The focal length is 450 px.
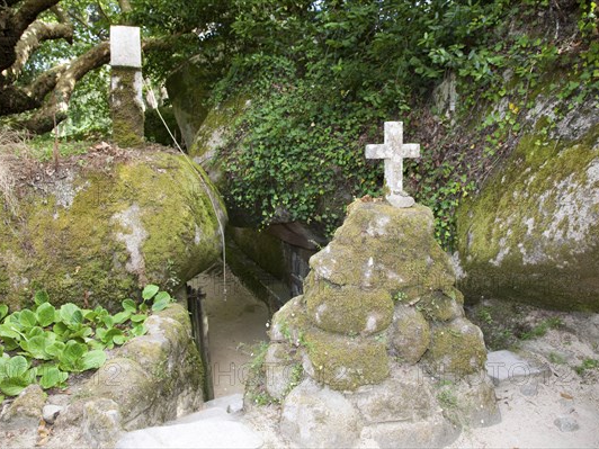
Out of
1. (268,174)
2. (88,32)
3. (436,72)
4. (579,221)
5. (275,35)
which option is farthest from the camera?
(88,32)

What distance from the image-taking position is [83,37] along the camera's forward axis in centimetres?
908

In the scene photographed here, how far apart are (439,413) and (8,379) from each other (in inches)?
116

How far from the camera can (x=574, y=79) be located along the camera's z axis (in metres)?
3.89

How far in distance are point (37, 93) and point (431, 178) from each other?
5886 mm

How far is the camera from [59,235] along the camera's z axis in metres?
4.04

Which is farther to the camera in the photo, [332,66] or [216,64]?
[216,64]

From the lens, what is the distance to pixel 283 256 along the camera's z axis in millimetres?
8620

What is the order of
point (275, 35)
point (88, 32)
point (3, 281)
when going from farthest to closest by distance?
point (88, 32) > point (275, 35) > point (3, 281)

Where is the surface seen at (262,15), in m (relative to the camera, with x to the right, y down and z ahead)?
(-0.58, -3.30, 7.10)

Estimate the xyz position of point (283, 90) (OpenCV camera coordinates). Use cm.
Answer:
(-24, -194, 653)

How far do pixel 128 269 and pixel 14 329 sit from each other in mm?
1015

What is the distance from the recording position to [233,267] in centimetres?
1086

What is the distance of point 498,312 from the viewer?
415 centimetres

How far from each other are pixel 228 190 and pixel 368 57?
2.52 meters

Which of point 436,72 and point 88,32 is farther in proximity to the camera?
point 88,32

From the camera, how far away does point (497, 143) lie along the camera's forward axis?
14.2ft

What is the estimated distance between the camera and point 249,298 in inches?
396

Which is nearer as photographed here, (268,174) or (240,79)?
(268,174)

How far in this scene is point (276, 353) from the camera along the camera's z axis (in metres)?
3.01

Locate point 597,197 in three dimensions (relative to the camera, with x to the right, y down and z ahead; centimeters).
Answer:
(211, -19, 318)

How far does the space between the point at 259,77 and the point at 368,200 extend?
13.8 ft

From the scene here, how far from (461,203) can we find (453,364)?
77.5 inches
